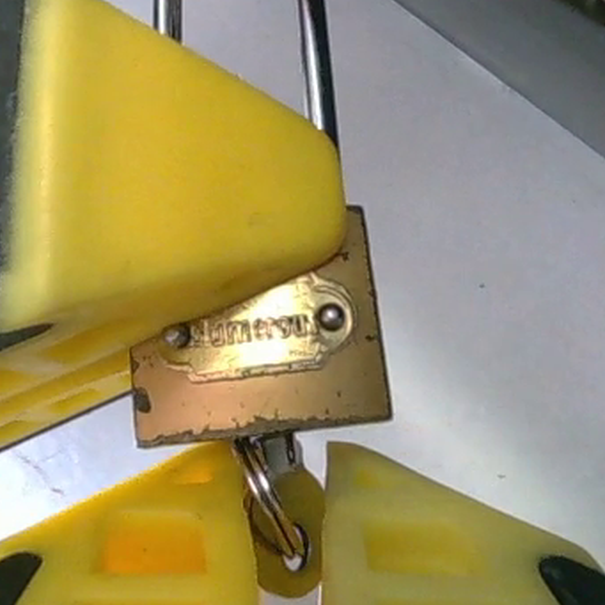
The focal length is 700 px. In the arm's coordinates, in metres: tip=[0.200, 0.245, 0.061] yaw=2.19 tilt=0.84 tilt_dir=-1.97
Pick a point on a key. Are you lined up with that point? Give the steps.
Key: pixel (286, 545)
Spot straight below the gripper: (423, 450)
Error right in the picture ≈ 0.005 m (measured in the arm's xy plane; from this camera angle, the point appears left of the landing spot)
Error up in the picture ≈ -0.006 m
Picture right, in the arm's axes = (cos(yaw), sin(yaw)) = (cos(2.19), sin(2.19)) = (-0.580, 0.814)
Picture up, in the arm's axes = (-sin(yaw), cos(yaw)) = (-0.814, -0.580)
Move = error right × picture right + error up × picture up = 0.005 × (-0.580, 0.814) + (-0.006) × (-0.814, -0.580) = (0.002, 0.008) m
Goal = tip + move = (0.200, 0.245) + (0.002, 0.008) = (0.202, 0.253) m
Distance to move = √(0.002² + 0.008²) = 0.008 m
Lined up (within 0.02 m)? 0.008 < 0.02, so yes
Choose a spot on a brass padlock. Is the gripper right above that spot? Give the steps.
Brass padlock: pixel (259, 345)
Spot straight below the gripper: (423, 450)
Error right in the picture ≈ 0.006 m (measured in the arm's xy plane; from this camera angle, the point appears left of the landing spot)
Error up in the picture ≈ 0.017 m
Picture right, in the arm's axes = (cos(yaw), sin(yaw)) = (cos(2.19), sin(2.19)) = (-0.580, 0.814)
Picture up, in the arm's axes = (-sin(yaw), cos(yaw)) = (-0.814, -0.580)
Move = error right × picture right + error up × picture up = 0.006 × (-0.580, 0.814) + 0.017 × (-0.814, -0.580) = (-0.017, -0.005) m
Goal = tip + move = (0.200, 0.245) + (-0.017, -0.005) = (0.183, 0.240) m
Distance to move = √((-0.017)² + (-0.005)²) = 0.018 m
Lined up (within 0.02 m)? 0.018 < 0.02, so yes
